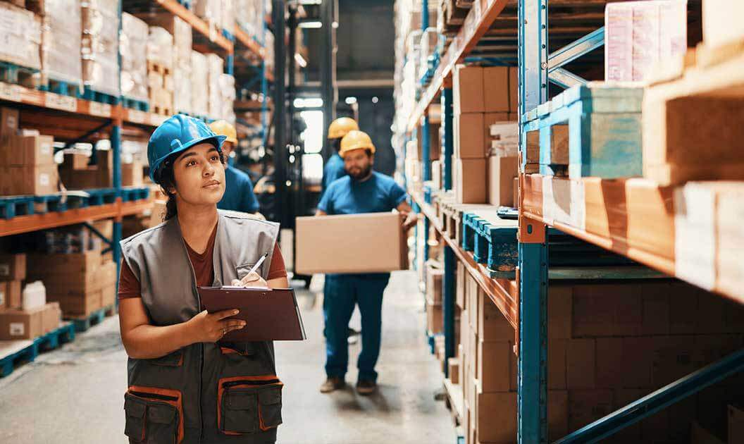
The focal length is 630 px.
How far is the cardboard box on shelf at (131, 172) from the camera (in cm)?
783.2
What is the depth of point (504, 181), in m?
3.400
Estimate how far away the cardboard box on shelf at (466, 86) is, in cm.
366.0
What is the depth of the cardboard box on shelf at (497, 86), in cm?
366.0
